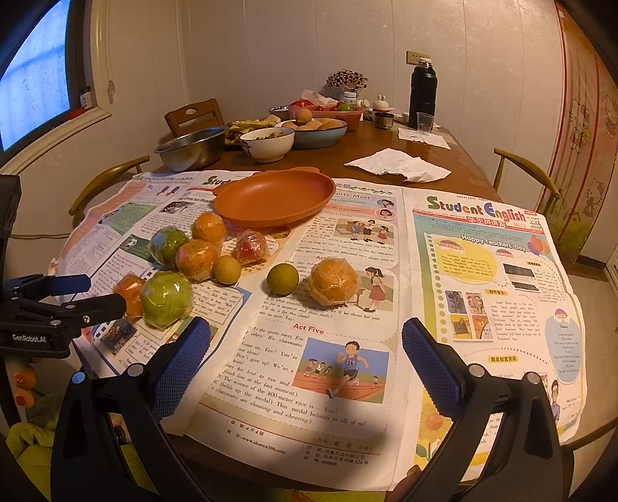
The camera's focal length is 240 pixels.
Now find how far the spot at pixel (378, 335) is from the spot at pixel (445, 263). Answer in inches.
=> Approx. 4.6 inches.
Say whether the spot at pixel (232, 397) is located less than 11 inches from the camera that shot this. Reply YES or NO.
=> YES.
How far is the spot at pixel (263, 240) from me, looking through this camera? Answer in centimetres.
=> Approx. 23.0 centimetres.
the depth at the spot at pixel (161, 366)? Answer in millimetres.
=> Approx. 65 millimetres.
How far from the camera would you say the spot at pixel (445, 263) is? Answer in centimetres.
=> Approx. 22.0 centimetres.
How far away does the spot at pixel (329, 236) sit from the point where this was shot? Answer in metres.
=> Approx. 0.262 metres.
